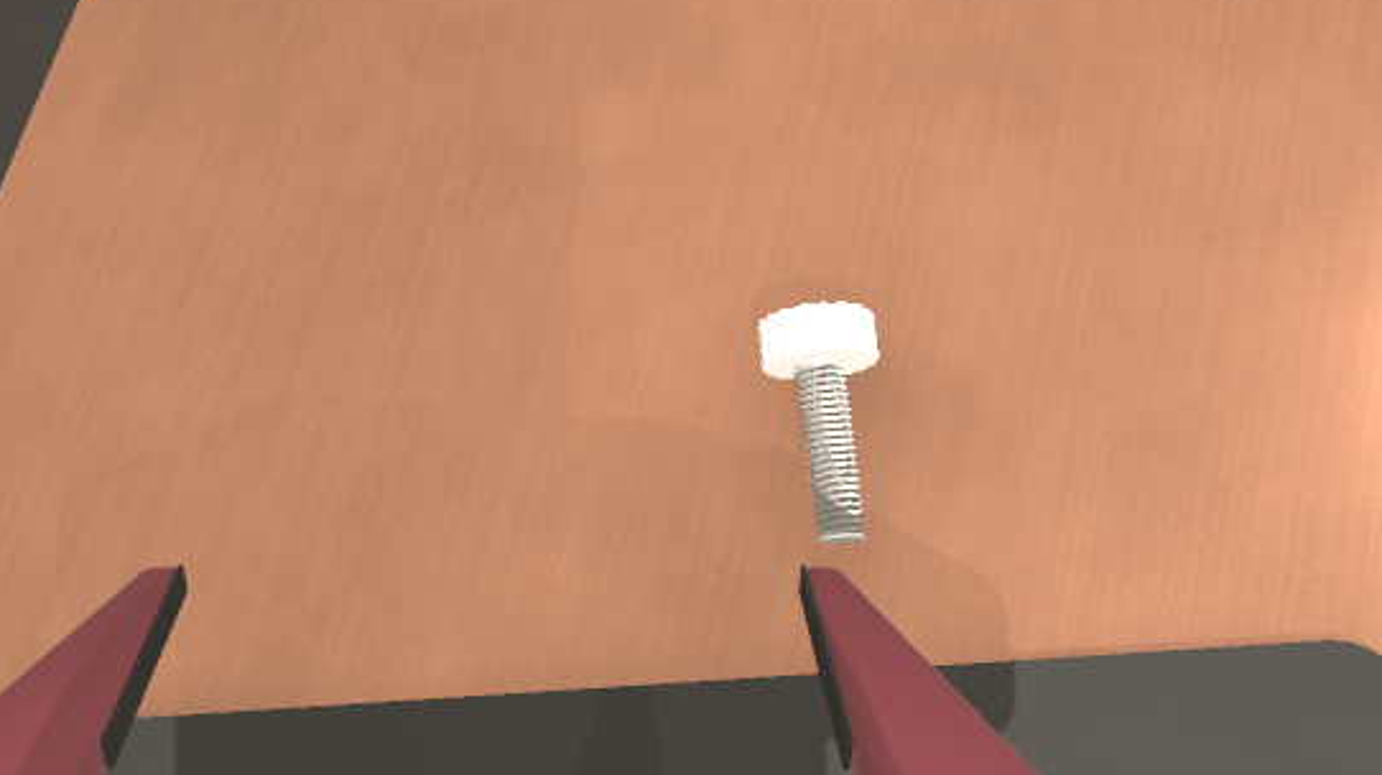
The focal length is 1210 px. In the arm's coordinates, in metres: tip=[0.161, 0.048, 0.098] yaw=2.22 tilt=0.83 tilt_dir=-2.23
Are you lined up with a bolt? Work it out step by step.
Bolt: pixel (822, 365)
Going straight down, the gripper lands at: (601, 608)
Offset right in the image ≈ 0.041 m
Offset up in the image ≈ 0.037 m
Image right, in the arm's axes = (cos(yaw), sin(yaw)) = (cos(2.22), sin(2.22)) = (-0.605, 0.797)
Image up, in the arm's axes = (-sin(yaw), cos(yaw)) = (-0.797, -0.605)
Move = offset right × image right + offset up × image up = 0.041 × (-0.605, 0.797) + 0.037 × (-0.797, -0.605) = (-0.054, 0.010) m
Target = tip + move = (0.161, 0.048) + (-0.054, 0.010) = (0.107, 0.058) m
Length of the move = √((-0.054)² + 0.010²) = 0.055 m
Lined up (within 0.02 m)? 0.055 ≥ 0.02, so no
